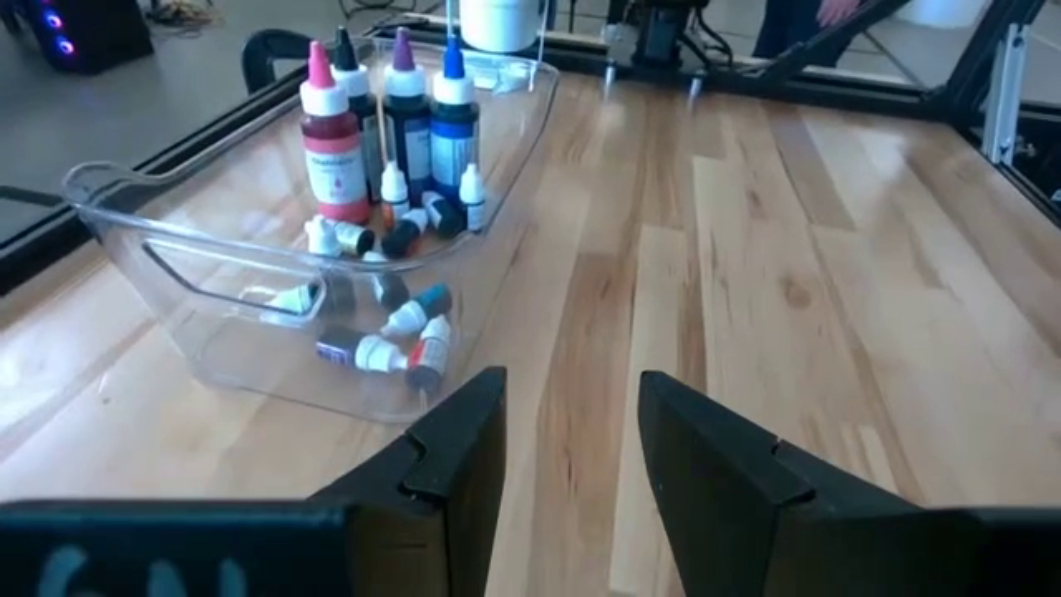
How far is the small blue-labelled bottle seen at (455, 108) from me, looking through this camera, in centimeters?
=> 35.9 centimeters.
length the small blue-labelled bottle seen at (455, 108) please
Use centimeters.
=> 11.1 centimeters.
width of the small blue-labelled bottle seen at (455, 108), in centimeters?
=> 3.1 centimeters.
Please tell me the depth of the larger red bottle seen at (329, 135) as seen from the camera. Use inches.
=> 13.2 inches.
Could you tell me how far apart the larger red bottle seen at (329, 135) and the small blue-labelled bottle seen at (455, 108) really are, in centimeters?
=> 8.3 centimeters.
